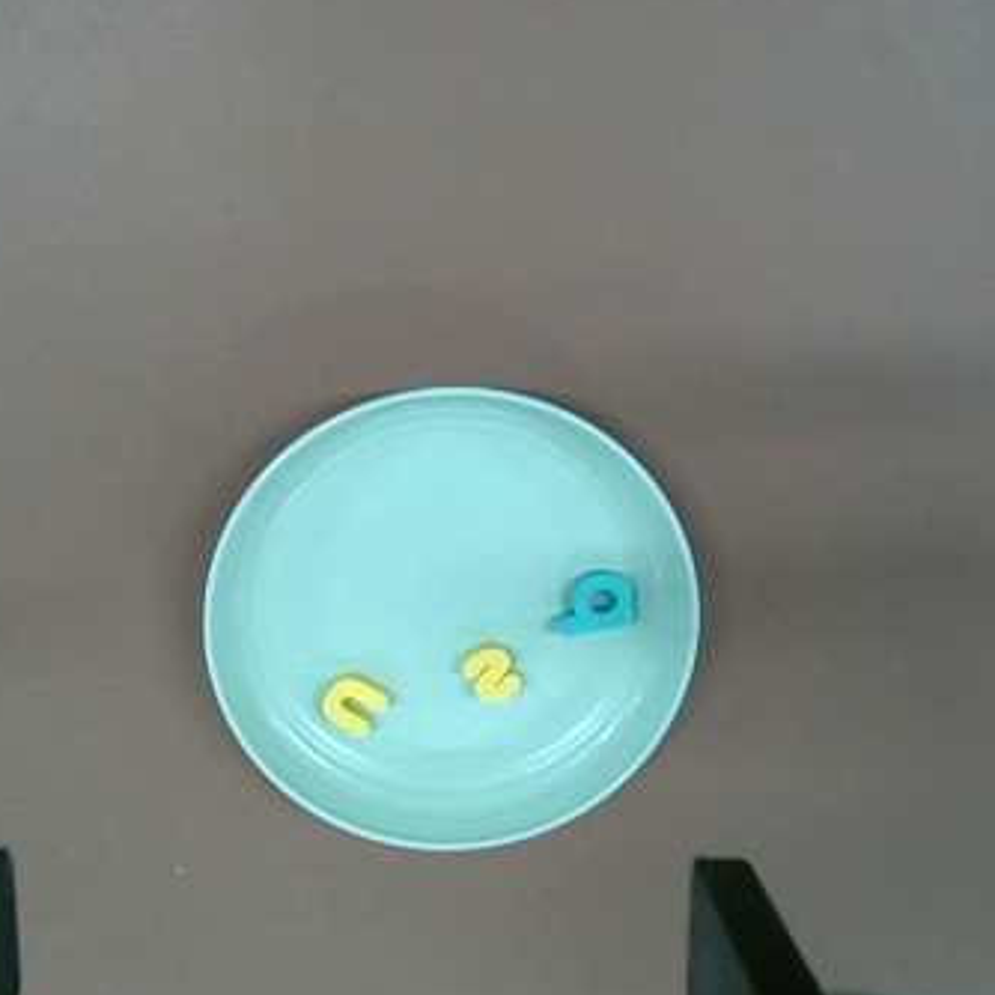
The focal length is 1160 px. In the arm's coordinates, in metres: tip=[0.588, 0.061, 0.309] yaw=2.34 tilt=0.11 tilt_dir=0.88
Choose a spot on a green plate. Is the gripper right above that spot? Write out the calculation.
Green plate: at (373, 501)
Going straight down, the gripper lands at: (395, 447)
Offset right in the image ~ -0.009 m
Offset up in the image ~ -0.023 m
Image right, in the arm's axes = (cos(yaw), sin(yaw)) = (cos(2.34), sin(2.34)) = (-0.696, 0.718)
Image up, in the arm's axes = (-sin(yaw), cos(yaw)) = (-0.718, -0.696)
Move = offset right * image right + offset up * image up = -0.009 * (-0.696, 0.718) + (-0.023) * (-0.718, -0.696) = (0.023, 0.010) m
New position = tip + move = (0.588, 0.061) + (0.023, 0.010) = (0.611, 0.071) m
Distance to move = sqrt(0.023**2 + 0.010**2) = 0.025 m
Lined up (within 0.02 m)? 0.025 >= 0.02, so no
